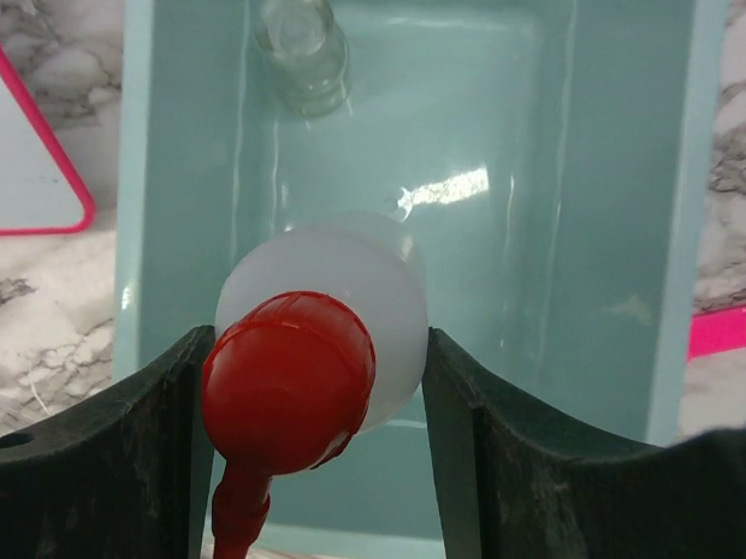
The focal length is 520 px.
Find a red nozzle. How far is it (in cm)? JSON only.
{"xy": [290, 361], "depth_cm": 9.7}
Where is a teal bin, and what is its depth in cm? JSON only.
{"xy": [516, 135], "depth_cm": 32.1}
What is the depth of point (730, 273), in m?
0.32
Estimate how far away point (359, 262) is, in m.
0.14
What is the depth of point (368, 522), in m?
0.21
